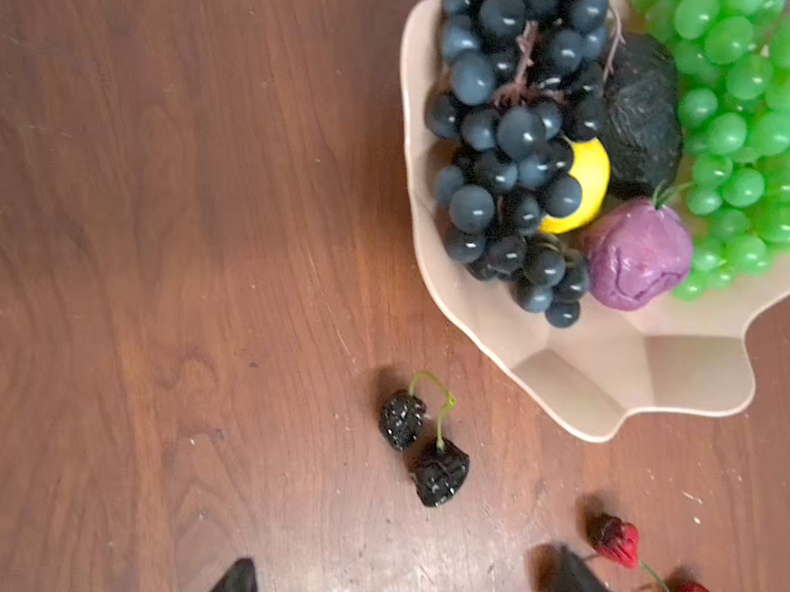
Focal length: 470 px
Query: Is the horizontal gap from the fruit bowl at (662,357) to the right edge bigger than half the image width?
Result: no
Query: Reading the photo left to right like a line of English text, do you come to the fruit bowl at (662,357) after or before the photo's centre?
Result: after
